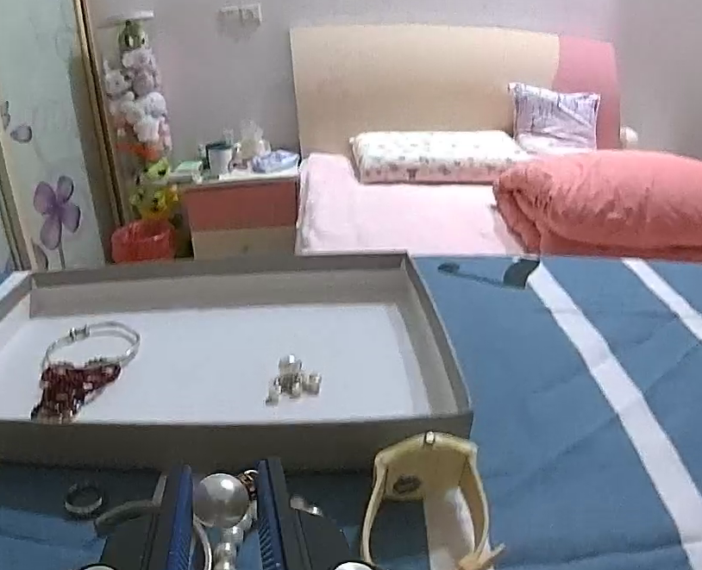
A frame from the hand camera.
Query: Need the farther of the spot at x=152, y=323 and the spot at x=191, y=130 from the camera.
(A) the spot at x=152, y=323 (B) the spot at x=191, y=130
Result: B
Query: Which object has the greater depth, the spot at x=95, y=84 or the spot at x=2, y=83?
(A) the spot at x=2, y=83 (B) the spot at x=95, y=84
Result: B
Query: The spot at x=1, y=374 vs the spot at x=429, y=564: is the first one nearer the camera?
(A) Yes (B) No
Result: B
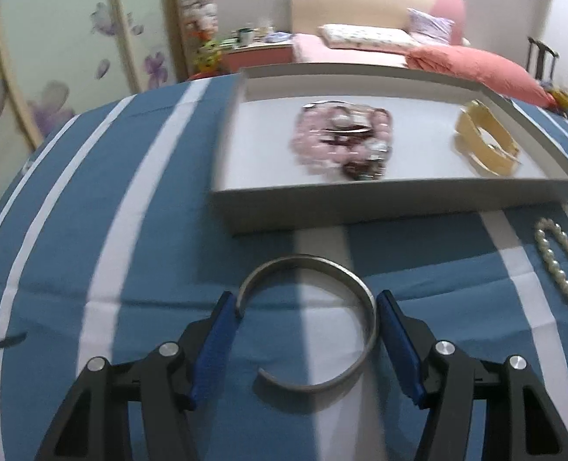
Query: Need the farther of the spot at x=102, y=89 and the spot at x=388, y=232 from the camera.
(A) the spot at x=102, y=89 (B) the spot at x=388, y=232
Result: A
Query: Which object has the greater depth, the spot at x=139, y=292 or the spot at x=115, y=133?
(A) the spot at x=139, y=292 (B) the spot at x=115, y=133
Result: B
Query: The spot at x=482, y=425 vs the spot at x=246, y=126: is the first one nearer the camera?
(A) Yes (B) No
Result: A
